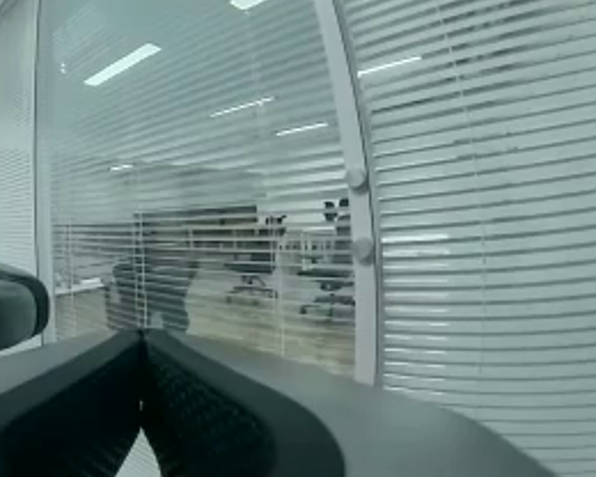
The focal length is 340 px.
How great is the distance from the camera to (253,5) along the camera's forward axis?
53.8 centimetres

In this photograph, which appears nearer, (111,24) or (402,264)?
(402,264)

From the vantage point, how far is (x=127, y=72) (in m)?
0.660

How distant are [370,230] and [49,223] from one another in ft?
2.786

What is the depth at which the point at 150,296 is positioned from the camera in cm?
69.0

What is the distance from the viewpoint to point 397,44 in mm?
486

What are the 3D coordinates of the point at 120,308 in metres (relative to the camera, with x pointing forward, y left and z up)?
(0.727, 0.390, -0.176)

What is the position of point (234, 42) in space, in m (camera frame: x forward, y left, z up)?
(0.562, 0.093, 0.352)

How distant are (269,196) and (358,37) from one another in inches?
11.23

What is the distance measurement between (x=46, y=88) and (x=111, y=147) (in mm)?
408

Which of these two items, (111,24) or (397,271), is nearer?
(397,271)

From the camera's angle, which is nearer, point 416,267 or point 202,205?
point 416,267

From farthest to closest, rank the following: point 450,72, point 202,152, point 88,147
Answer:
1. point 88,147
2. point 202,152
3. point 450,72

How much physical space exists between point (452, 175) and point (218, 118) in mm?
386

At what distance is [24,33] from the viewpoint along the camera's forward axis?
82.3 cm

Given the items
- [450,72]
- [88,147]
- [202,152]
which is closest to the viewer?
[450,72]

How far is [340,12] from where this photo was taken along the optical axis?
0.500m

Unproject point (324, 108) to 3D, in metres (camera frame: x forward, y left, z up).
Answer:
(0.523, -0.048, 0.192)

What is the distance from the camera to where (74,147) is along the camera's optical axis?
753mm

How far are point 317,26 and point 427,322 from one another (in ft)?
1.523

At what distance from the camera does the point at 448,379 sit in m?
0.521

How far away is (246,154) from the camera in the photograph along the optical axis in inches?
22.88

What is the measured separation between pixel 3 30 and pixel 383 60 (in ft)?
4.854
